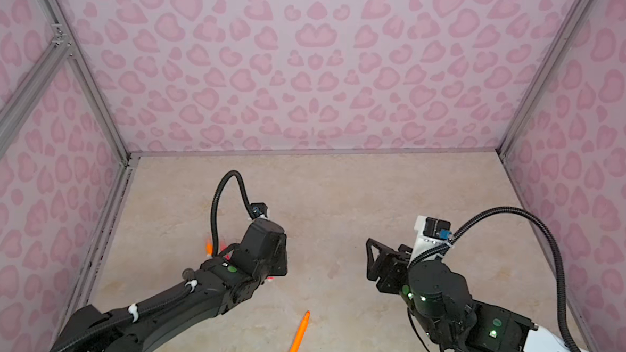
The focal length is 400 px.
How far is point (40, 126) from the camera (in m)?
0.891
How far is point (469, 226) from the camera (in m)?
0.604
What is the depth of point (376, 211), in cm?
108.9
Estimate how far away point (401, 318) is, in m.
0.906
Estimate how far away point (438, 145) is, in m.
1.262
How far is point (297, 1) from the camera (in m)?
0.920
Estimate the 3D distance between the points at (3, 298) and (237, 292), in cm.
50.5
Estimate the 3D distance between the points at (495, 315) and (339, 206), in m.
0.597
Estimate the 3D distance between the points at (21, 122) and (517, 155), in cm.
129.0
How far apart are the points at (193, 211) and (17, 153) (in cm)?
42.8
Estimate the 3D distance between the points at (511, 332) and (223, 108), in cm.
89.1
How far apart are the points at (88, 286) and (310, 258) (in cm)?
55.1
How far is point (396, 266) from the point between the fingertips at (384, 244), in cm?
11.0
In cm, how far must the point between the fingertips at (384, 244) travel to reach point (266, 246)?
22.3
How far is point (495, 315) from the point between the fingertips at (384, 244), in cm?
23.6
